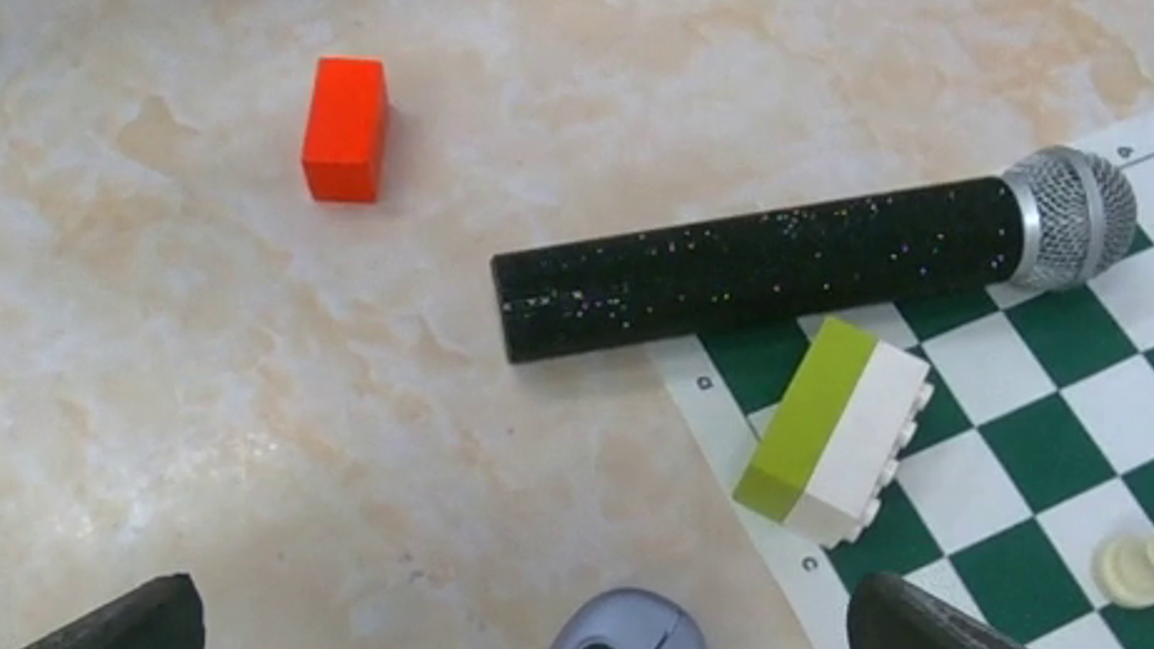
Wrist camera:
If the black microphone were pushed directly toward the centre of the photo, which way would it move in the image, left or right? left
If image x increased to the left instead, would the x of the red block seen at (x=348, y=126) minus the x of the black microphone be positive or negative? positive
If this image were a map with north pointing down, which of the red block seen at (x=348, y=126) or the black microphone would lie further north? the black microphone
If you slide a sheet of paper down over the printed photo from its top edge, which of the red block seen at (x=348, y=126) or the black microphone gets hidden first? the red block
